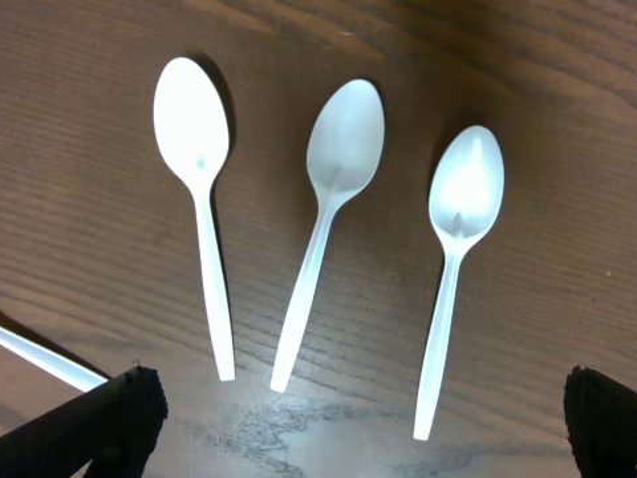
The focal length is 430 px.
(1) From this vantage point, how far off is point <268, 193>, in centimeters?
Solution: 23.6 cm
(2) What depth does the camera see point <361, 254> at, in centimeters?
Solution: 23.2 cm
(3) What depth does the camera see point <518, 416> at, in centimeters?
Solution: 22.6 cm
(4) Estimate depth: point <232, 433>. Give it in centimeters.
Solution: 23.9 cm
